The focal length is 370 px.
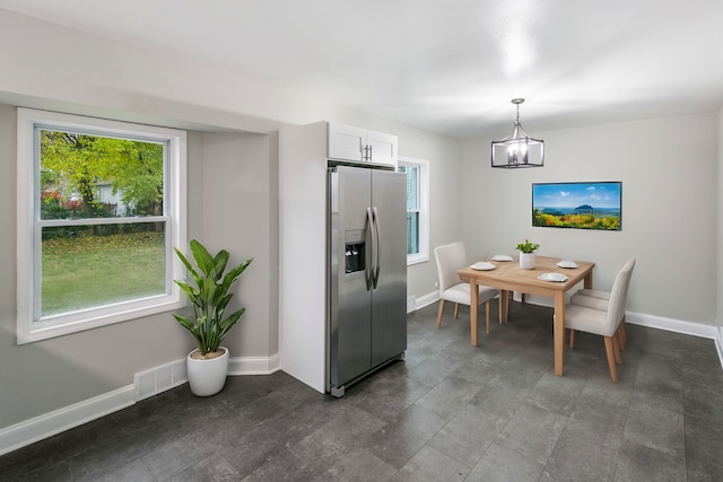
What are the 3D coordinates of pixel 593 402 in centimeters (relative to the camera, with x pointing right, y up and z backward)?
(174, -121, -278)

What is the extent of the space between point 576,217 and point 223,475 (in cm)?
489

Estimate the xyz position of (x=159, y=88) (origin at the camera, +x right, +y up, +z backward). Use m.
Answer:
(-1.38, 1.04, -2.53)

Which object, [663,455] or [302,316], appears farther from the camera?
[302,316]

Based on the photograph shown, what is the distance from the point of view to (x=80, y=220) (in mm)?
2602

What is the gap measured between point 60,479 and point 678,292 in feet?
19.2

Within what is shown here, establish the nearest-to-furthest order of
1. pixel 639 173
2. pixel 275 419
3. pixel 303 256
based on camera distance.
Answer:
pixel 275 419
pixel 303 256
pixel 639 173

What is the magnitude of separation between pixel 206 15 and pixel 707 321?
18.5ft

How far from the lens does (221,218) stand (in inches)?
125

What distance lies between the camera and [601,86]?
3.16 metres

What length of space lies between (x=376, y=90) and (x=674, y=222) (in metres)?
3.80

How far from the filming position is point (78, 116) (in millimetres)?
2449

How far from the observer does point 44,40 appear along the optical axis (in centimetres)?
208

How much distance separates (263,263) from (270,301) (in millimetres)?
350

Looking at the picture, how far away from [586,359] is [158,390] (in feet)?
12.5

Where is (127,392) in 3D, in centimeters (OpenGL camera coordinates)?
(-173, -112, -273)

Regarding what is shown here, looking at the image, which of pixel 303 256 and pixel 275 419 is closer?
pixel 275 419

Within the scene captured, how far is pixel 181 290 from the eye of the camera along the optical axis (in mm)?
3055

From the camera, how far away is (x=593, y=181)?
4.77 meters

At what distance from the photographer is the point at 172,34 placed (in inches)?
89.0

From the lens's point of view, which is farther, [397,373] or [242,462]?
[397,373]

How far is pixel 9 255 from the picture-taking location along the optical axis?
227 centimetres

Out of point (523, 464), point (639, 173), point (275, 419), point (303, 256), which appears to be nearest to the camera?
point (523, 464)
